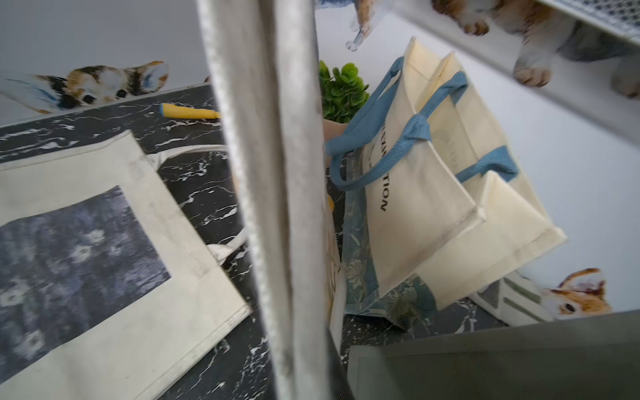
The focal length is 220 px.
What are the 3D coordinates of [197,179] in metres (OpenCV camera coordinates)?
(-0.200, -0.039, 0.395)

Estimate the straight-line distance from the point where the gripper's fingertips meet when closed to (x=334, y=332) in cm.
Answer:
3.5

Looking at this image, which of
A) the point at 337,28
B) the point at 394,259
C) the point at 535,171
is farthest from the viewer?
the point at 337,28

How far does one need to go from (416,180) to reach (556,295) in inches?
18.09

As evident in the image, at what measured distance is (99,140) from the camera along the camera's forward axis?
396 millimetres

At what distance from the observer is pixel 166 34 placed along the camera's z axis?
498 millimetres

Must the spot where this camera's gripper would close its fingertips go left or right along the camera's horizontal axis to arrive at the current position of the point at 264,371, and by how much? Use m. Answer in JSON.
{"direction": "left", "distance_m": 0.060}

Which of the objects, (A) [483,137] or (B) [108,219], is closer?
(A) [483,137]

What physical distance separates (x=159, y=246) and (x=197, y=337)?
0.401 feet

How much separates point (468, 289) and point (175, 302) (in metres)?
0.32

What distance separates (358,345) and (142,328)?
0.26 m

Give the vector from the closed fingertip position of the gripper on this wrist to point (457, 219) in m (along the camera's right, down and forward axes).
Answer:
(0.102, -0.040, 0.069)

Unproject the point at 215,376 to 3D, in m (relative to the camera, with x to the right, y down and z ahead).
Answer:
(-0.106, 0.180, 0.248)

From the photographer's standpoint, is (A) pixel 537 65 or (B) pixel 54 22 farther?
(B) pixel 54 22

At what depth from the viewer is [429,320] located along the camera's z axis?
0.35m

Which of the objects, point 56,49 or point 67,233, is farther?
point 56,49

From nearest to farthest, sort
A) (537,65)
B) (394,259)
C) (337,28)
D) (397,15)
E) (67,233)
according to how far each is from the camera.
(394,259) → (67,233) → (537,65) → (397,15) → (337,28)

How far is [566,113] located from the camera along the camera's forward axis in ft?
1.04

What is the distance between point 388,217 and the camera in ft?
0.83

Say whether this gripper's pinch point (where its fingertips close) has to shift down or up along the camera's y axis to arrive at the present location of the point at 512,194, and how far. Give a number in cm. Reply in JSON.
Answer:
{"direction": "up", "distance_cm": 5.7}

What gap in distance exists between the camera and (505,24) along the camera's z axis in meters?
0.32

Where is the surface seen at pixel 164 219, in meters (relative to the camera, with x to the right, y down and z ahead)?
(-0.210, 0.022, 0.321)

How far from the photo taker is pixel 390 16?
1.358 feet

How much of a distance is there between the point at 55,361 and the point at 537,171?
2.169ft

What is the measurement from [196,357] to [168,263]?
0.367 ft

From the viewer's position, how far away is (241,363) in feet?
0.85

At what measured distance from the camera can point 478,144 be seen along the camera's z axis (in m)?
0.25
